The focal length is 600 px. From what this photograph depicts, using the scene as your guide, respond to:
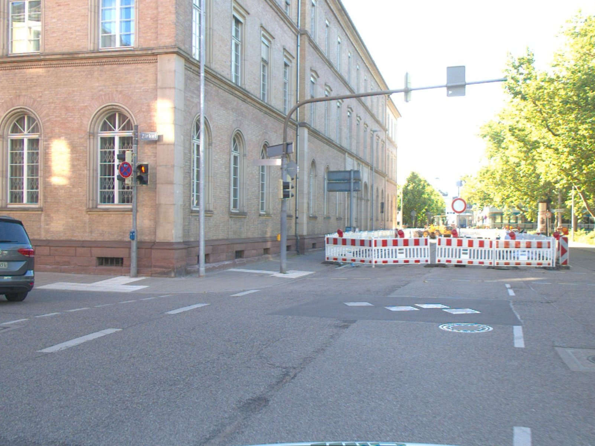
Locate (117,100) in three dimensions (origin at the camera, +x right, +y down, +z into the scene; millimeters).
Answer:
(-5055, -3291, 17118)

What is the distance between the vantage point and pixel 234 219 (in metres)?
21.0

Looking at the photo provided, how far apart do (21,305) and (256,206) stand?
12.5 metres

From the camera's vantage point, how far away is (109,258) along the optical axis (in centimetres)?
1728

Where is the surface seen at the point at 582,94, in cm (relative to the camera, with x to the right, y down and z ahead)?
(1661, -712, 3425)

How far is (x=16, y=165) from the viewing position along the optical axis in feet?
60.0

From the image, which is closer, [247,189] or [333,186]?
[247,189]

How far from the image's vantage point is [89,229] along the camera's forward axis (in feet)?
56.9

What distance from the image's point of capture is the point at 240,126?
2143cm

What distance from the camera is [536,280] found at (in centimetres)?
1639

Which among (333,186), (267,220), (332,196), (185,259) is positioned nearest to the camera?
(185,259)

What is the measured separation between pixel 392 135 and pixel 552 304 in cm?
5575

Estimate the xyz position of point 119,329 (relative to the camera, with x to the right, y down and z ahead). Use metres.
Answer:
(-2.48, 1.42, 8.54)

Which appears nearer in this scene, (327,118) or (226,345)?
(226,345)

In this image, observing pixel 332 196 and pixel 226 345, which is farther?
pixel 332 196

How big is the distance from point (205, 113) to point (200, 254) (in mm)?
4124

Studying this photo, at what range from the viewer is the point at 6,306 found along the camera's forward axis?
11.1m

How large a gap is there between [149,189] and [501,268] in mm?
12400

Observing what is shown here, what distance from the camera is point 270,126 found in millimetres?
24697

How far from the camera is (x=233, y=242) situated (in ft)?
67.8

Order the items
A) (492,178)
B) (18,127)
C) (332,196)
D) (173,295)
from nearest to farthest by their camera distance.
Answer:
1. (173,295)
2. (18,127)
3. (332,196)
4. (492,178)

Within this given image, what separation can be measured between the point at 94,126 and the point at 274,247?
9.75m

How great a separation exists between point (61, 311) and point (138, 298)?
241cm
